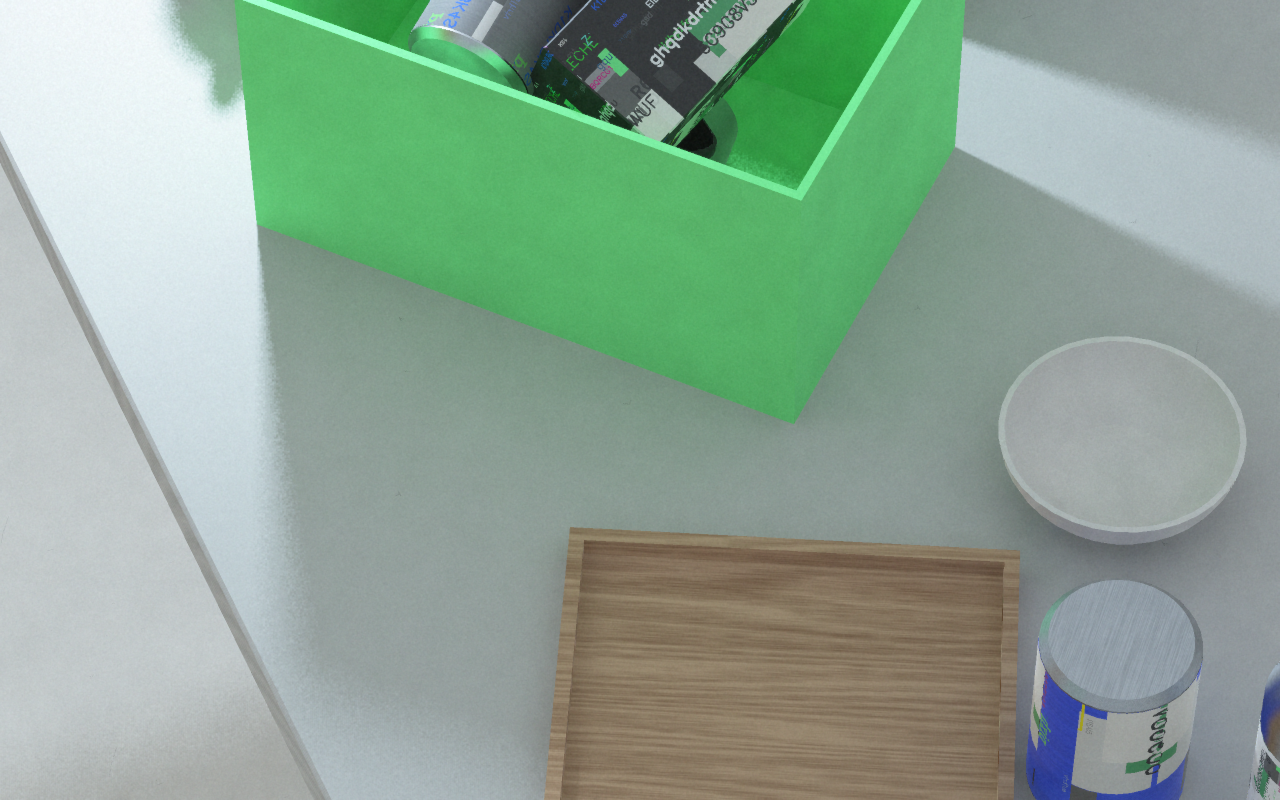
For the spot at pixel (x=17, y=42) versus the spot at pixel (x=1275, y=782), the deeper object is the spot at pixel (x=17, y=42).
Measured from the camera, the can at (x=1113, y=694) is 7.3 feet away.
The bowl at (x=1121, y=439) is at a depth of 8.0 feet.
